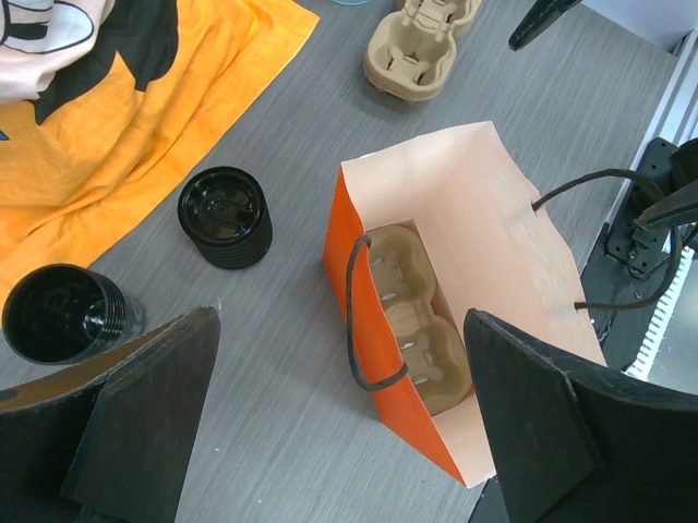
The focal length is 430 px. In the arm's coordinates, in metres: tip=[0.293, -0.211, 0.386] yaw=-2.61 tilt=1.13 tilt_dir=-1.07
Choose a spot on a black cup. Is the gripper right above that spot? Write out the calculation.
Black cup: at (221, 209)
Spot straight below the gripper: (323, 355)
Offset right in the picture ≈ -0.111 m
Offset up in the picture ≈ 0.149 m
Picture right, in the arm's axes = (cos(yaw), sin(yaw)) = (cos(-2.61), sin(-2.61)) = (-0.862, -0.507)
Picture up, in the arm's axes = (-sin(yaw), cos(yaw)) = (0.507, -0.862)
Move = offset right × picture right + offset up × picture up = -0.111 × (-0.862, -0.507) + 0.149 × (0.507, -0.862) = (0.171, -0.072) m
Target = tip + move = (0.293, -0.211) + (0.171, -0.072) = (0.464, -0.283) m
Length of the move = √(0.171² + (-0.072)²) = 0.186 m
Lined up (within 0.02 m)? 0.186 ≥ 0.02, so no
